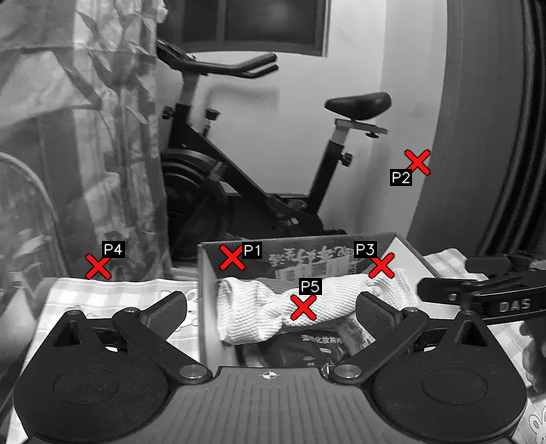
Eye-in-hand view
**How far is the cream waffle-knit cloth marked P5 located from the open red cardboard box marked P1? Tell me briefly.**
It comes to 0.117 m.

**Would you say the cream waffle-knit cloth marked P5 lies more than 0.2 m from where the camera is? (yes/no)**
yes

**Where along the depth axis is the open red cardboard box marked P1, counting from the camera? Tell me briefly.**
It's roughly 0.347 m from the lens.

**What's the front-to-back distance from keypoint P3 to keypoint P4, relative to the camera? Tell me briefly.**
Approximately 0.165 m.

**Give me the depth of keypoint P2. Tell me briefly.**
Depth: 0.796 m.

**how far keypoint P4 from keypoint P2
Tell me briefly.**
They're about 1.023 m apart.

